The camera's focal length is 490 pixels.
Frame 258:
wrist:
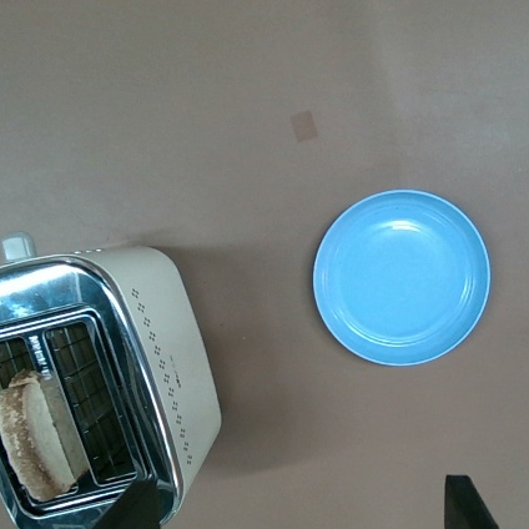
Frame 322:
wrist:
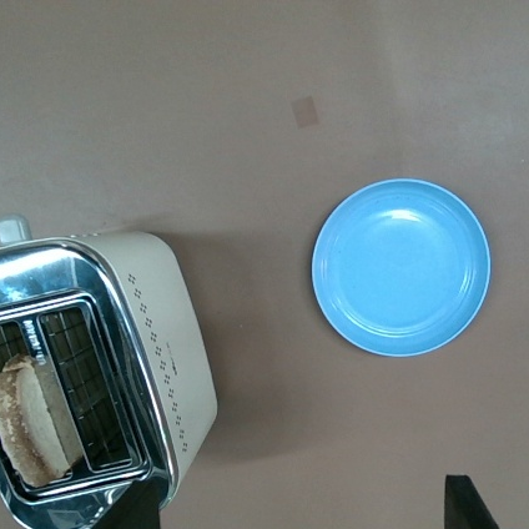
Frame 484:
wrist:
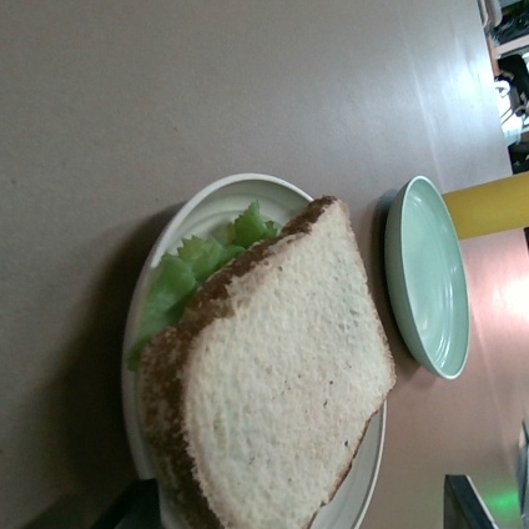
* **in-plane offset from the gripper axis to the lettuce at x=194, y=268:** 2 inches left; 3 inches up
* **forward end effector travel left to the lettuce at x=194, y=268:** 1 inch
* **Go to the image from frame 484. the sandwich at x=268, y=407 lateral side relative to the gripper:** left
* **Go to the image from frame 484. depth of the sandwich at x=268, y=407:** 7 inches
